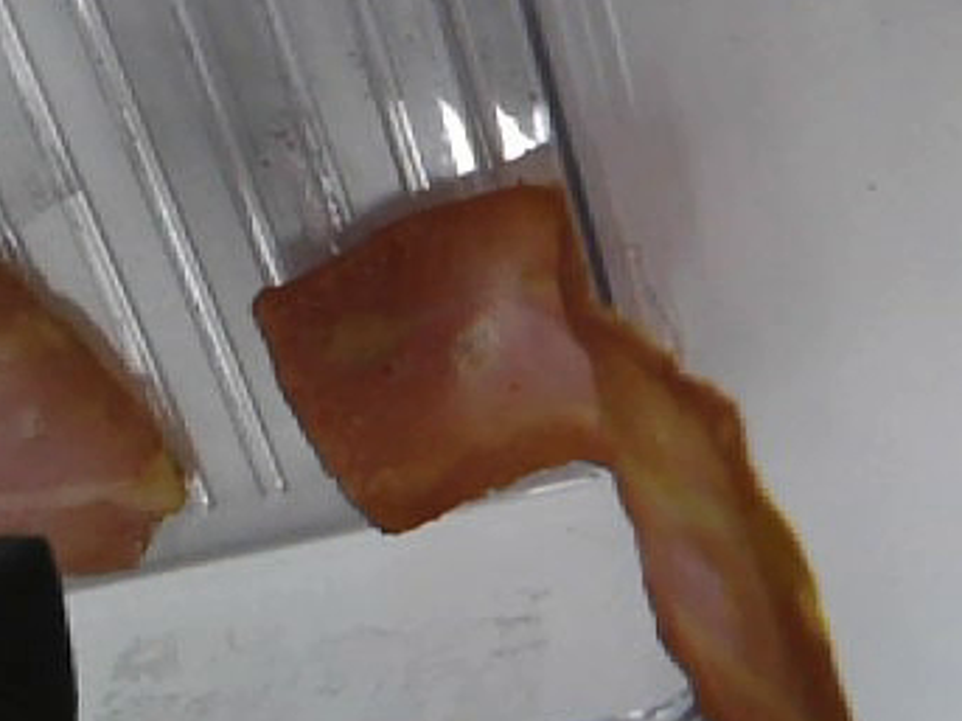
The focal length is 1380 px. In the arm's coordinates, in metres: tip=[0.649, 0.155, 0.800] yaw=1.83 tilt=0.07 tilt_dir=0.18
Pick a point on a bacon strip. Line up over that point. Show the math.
Bacon strip: at (452, 360)
Going straight down, the gripper lands at: (602, 273)
Offset right in the image ≈ -0.021 m
Offset up in the image ≈ -0.011 m
Image right, in the arm's axes = (cos(yaw), sin(yaw)) = (cos(1.83), sin(1.83)) = (-0.256, 0.967)
Image up, in the arm's axes = (-sin(yaw), cos(yaw)) = (-0.967, -0.256)
Move = offset right * image right + offset up * image up = -0.021 * (-0.256, 0.967) + (-0.011) * (-0.967, -0.256) = (0.016, -0.017) m
New position = tip + move = (0.649, 0.155) + (0.016, -0.017) = (0.665, 0.138) m
Length of the move = sqrt(0.016^2 + (-0.017)^2) = 0.023 m
Lined up before moving (within 0.02 m)? 0.023 >= 0.02, so no
